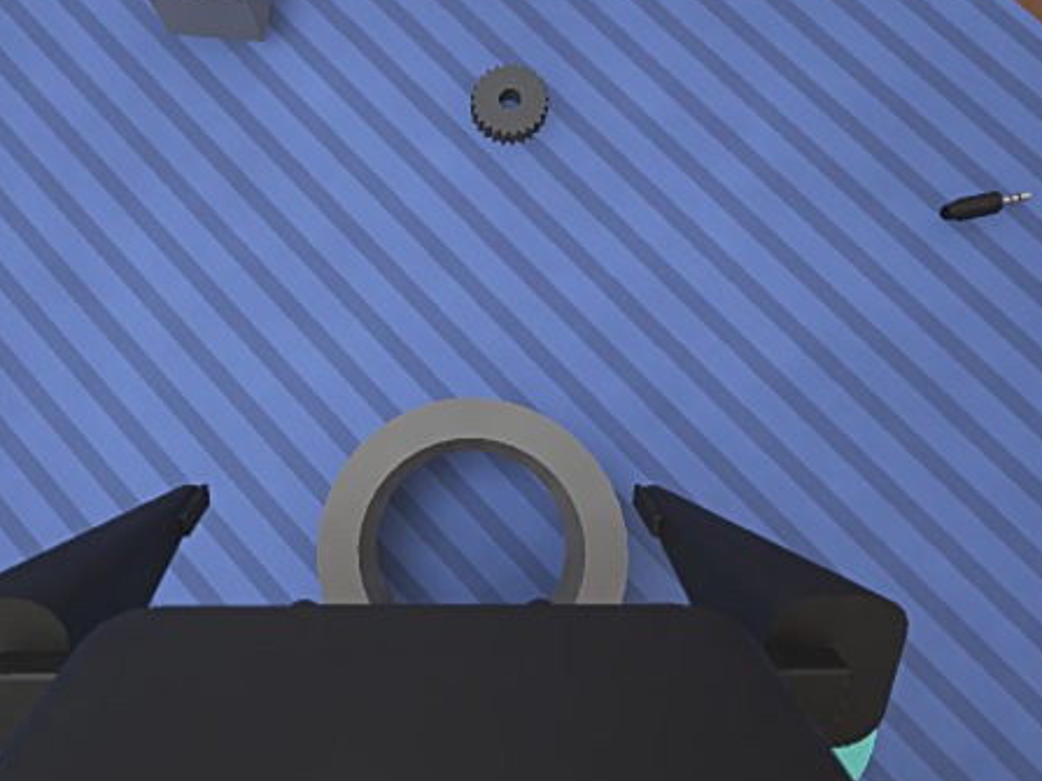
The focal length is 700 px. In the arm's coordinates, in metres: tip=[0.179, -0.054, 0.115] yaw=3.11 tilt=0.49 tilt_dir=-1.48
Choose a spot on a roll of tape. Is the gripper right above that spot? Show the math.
Roll of tape: at (465, 420)
Spot straight below the gripper: (440, 501)
Offset right in the image ≈ 0.010 m
Offset up in the image ≈ 0.026 m
Image right, in the arm's axes = (cos(yaw), sin(yaw)) = (cos(3.11), sin(3.11)) = (-1.000, 0.032)
Image up, in the arm's axes = (-sin(yaw), cos(yaw)) = (-0.032, -1.000)
Move = offset right · image right + offset up · image up = 0.010 · (-1.000, 0.032) + 0.026 · (-0.032, -1.000) = (-0.011, -0.026) m
Goal = tip + move = (0.179, -0.054) + (-0.011, -0.026) = (0.168, -0.080) m
Distance to move = √((-0.011)² + (-0.026)²) = 0.028 m
Lined up (within 0.02 m)? 0.028 ≥ 0.02, so no
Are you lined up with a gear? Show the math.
Gear: at (509, 89)
Spot straight below the gripper: (440, 501)
Offset right in the image ≈ 0.029 m
Offset up in the image ≈ 0.175 m
Image right, in the arm's axes = (cos(yaw), sin(yaw)) = (cos(3.11), sin(3.11)) = (-1.000, 0.032)
Image up, in the arm's axes = (-sin(yaw), cos(yaw)) = (-0.032, -1.000)
Move = offset right · image right + offset up · image up = 0.029 · (-1.000, 0.032) + 0.175 · (-0.032, -1.000) = (-0.035, -0.174) m
Goal = tip + move = (0.179, -0.054) + (-0.035, -0.174) = (0.144, -0.228) m
Distance to move = √((-0.035)² + (-0.174)²) = 0.177 m
Lined up (within 0.02 m)? 0.177 ≥ 0.02, so no
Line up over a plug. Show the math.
Plug: at (980, 206)
Spot straight below the gripper: (440, 501)
Offset right in the image ≈ 0.219 m
Offset up in the image ≈ 0.119 m
Image right, in the arm's axes = (cos(yaw), sin(yaw)) = (cos(3.11), sin(3.11)) = (-1.000, 0.032)
Image up, in the arm's axes = (-sin(yaw), cos(yaw)) = (-0.032, -1.000)
Move = offset right · image right + offset up · image up = 0.219 · (-1.000, 0.032) + 0.119 · (-0.032, -1.000) = (-0.223, -0.112) m
Goal = tip + move = (0.179, -0.054) + (-0.223, -0.112) = (-0.044, -0.166) m
Distance to move = √((-0.223)² + (-0.112)²) = 0.250 m
Lined up before the move (within 0.02 m)? 0.250 ≥ 0.02, so no
